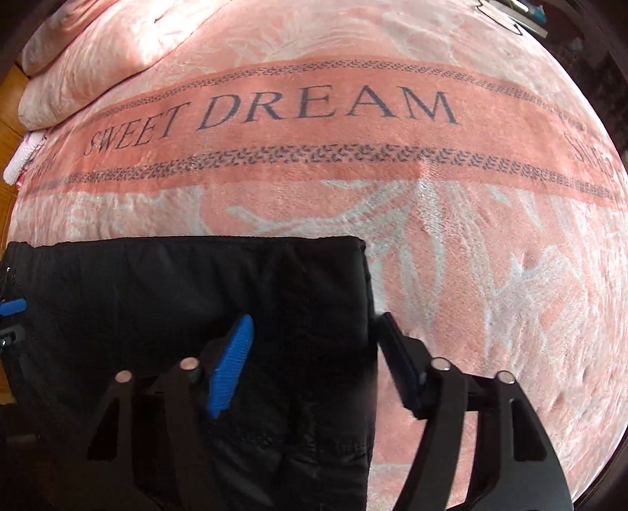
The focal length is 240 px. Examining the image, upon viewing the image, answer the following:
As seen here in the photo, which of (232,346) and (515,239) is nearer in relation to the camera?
(232,346)

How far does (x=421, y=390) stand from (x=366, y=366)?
4.3cm

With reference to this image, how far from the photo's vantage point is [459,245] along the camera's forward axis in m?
0.12

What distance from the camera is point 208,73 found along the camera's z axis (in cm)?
17.7

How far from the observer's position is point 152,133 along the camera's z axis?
0.538ft

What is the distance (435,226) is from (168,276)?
0.16 meters

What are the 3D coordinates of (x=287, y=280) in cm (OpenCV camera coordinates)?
(-1.4, 1.1, 11.8)

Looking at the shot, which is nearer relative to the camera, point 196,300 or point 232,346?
point 232,346

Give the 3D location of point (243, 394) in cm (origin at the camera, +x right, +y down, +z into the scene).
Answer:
(-3.9, 7.3, 11.1)

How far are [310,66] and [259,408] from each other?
0.25 metres

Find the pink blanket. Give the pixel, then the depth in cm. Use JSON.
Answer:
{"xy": [491, 275], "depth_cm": 11.4}

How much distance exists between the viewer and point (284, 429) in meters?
0.11

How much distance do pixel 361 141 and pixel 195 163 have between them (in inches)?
4.54

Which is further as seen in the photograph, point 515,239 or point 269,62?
point 269,62

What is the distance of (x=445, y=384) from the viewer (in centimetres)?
6.1

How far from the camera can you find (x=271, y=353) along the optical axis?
0.375 feet

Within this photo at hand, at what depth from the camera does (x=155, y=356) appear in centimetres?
12.0

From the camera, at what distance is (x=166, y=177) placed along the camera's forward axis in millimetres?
149
